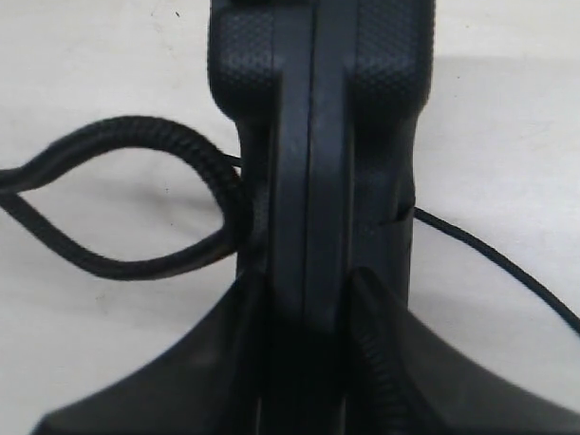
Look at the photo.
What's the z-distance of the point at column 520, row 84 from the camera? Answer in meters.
0.290 meters
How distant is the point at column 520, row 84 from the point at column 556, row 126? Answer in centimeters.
3.4 centimeters
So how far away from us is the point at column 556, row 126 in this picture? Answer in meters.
0.284 meters
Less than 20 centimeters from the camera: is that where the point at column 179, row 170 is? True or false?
False
